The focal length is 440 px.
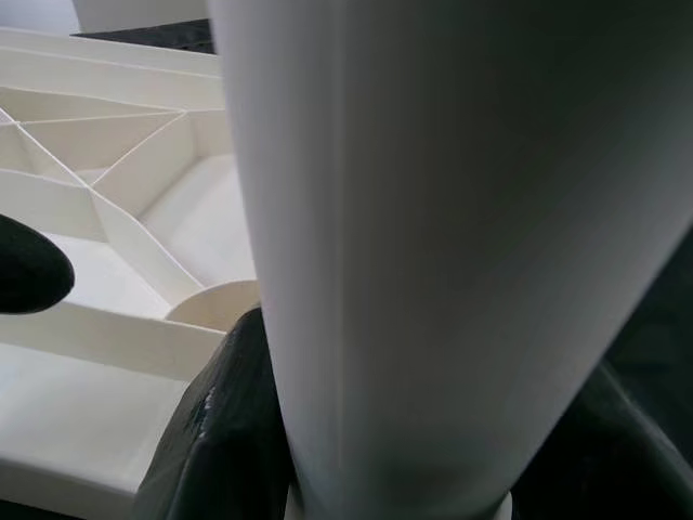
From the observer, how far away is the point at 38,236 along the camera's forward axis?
115 millimetres

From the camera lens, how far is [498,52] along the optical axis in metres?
0.04

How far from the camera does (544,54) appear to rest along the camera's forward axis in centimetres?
3.8

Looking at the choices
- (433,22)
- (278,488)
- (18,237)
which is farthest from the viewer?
(18,237)

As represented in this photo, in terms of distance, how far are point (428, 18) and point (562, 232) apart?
0.03 m

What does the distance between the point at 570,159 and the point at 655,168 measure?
0.01 metres

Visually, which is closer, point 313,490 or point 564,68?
point 564,68

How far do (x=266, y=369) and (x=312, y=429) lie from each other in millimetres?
11

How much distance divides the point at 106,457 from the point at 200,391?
120mm

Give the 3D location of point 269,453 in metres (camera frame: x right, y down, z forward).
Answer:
(-0.010, 0.026, 0.057)

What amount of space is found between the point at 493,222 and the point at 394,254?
0.01 meters

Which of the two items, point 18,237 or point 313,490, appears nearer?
point 313,490

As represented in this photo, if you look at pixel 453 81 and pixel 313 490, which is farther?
pixel 313 490

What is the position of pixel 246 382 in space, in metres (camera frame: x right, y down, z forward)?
(-0.014, 0.018, 0.061)

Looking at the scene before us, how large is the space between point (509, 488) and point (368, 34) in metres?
0.06

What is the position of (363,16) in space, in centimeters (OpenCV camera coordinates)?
(0.1, -2.0, 3.7)

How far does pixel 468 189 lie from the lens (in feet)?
0.14

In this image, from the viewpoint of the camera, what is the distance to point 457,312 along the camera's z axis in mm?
51

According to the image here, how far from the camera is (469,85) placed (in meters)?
0.04

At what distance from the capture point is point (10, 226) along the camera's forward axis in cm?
11.0

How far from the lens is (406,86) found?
3.9cm

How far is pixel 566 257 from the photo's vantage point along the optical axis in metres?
0.05

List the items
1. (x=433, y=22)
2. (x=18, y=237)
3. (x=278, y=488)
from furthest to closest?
(x=18, y=237) > (x=278, y=488) > (x=433, y=22)
